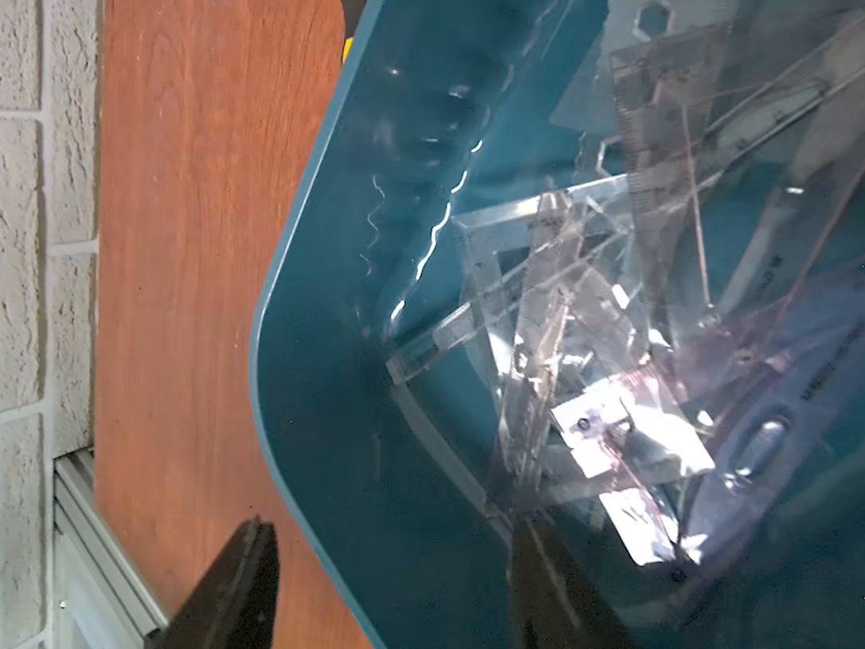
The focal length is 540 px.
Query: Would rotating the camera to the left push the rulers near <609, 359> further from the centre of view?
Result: yes
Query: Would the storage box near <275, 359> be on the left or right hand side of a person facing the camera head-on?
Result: right
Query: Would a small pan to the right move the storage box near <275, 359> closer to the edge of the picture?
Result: yes
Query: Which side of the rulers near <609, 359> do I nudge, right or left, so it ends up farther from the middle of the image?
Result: left
